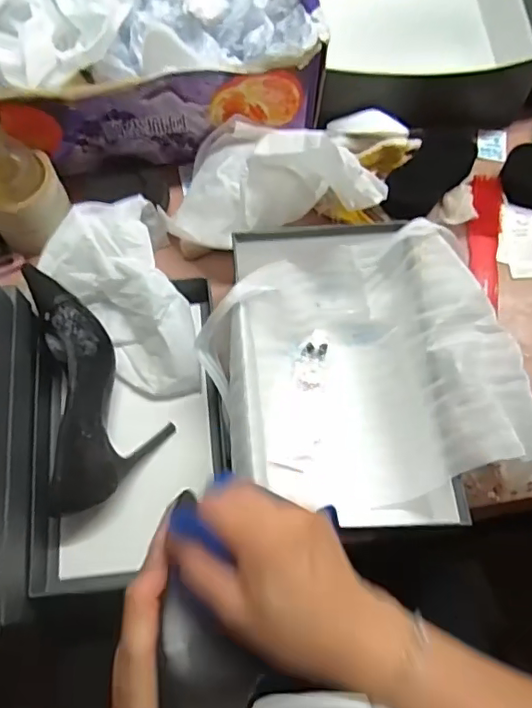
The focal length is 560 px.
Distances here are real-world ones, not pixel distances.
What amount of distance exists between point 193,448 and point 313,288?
216 mm

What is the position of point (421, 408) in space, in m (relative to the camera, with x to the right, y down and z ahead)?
(0.141, 0.050, 0.514)

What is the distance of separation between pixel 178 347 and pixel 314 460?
0.177 meters

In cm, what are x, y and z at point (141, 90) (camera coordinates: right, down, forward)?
(-12.8, -27.1, 58.0)

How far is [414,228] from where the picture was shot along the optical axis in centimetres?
54.6

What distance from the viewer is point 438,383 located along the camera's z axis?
19.69 inches

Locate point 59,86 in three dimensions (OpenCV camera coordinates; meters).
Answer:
(-0.215, -0.279, 0.585)

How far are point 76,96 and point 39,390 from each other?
0.304 metres

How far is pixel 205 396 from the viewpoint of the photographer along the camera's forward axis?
58.4cm

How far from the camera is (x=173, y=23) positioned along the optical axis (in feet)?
2.002

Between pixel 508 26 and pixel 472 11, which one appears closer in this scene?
pixel 508 26

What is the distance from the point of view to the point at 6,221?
23.49 inches

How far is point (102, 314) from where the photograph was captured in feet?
1.948

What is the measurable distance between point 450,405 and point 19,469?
38.2cm

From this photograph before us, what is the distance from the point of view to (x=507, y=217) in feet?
2.199

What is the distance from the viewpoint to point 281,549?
305mm

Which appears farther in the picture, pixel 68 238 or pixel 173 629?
pixel 68 238

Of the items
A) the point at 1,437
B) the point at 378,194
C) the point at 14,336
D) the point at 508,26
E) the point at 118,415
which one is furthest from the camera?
the point at 508,26

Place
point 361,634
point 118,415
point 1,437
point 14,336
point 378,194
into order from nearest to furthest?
point 361,634 < point 1,437 < point 14,336 < point 118,415 < point 378,194

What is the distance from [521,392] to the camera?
18.76 inches

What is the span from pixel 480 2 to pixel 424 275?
49.0 cm

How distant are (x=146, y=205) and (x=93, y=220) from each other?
6.4 centimetres

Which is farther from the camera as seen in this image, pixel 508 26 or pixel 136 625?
pixel 508 26
